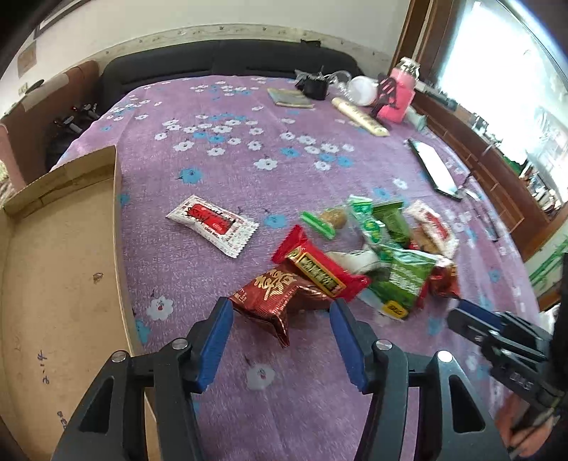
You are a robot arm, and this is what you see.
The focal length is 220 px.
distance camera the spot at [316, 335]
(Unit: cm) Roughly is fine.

Around 14 centimetres.

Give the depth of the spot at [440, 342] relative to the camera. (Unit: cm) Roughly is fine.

About 14 centimetres.

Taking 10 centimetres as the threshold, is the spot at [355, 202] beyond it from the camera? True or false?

true

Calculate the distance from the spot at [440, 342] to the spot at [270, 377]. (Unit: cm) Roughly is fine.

Estimated: 15 centimetres.

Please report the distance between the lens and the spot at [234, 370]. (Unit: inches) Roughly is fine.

Roughly 5 inches from the viewpoint.

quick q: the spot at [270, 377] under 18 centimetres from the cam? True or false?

true

